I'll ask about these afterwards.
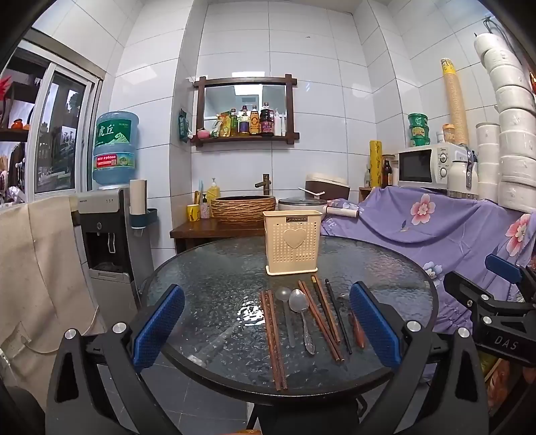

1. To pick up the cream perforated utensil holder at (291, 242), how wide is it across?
Approximately 134 mm
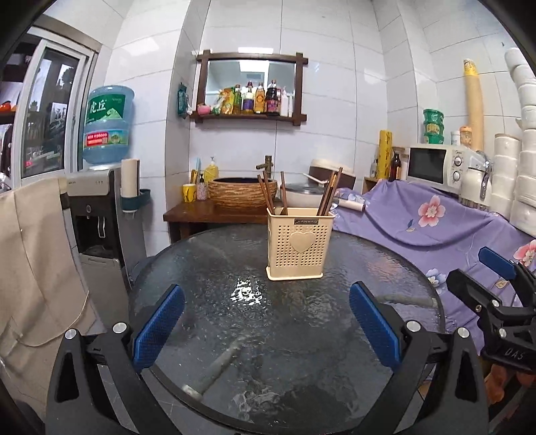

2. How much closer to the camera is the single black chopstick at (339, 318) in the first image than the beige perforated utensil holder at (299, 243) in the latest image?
118 mm
